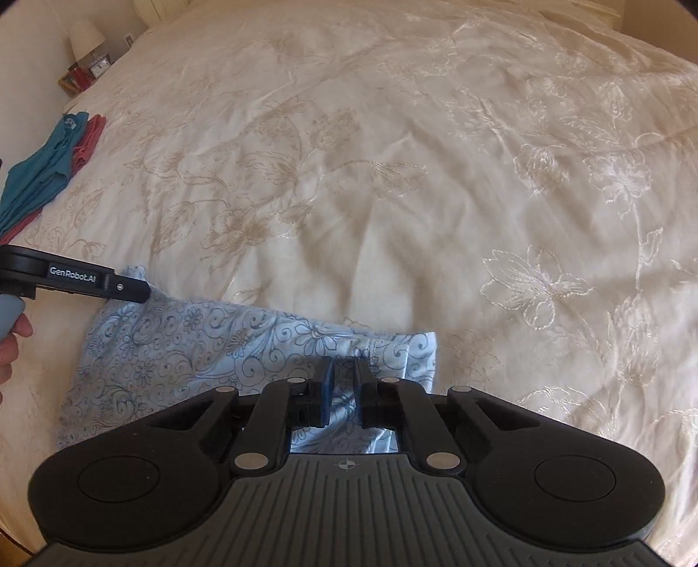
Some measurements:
depth offset point [405, 336] relative to point [297, 415]: 2.1 in
greater camera distance (point [349, 156], point [193, 330]): point [349, 156]
far object point [559, 325] vs point [467, 136]: point [467, 136]
depth of point [594, 120]: 9.3 in
spatial distance point [594, 120] to point [559, 325]: 10.2 in
